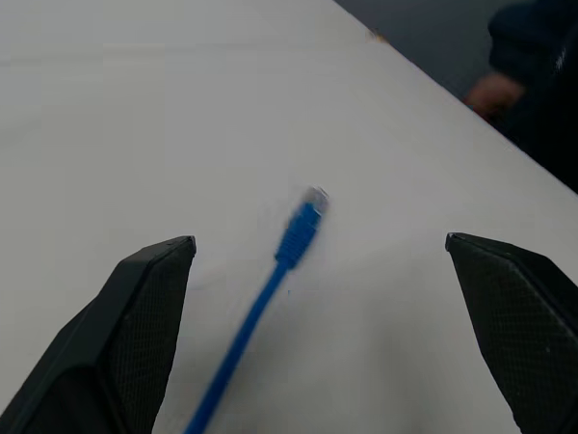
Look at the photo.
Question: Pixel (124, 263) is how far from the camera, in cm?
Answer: Roughly 7.5 centimetres.

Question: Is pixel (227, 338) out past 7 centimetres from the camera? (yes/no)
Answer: yes

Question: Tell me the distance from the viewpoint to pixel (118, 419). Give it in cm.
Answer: The camera is 6.1 centimetres from pixel (118, 419).

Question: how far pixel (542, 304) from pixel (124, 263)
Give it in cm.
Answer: My estimate is 7.7 centimetres.

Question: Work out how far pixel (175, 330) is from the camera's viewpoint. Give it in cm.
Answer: 8.6 centimetres from the camera.

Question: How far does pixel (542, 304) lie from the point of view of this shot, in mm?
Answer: I'd estimate 65 millimetres.

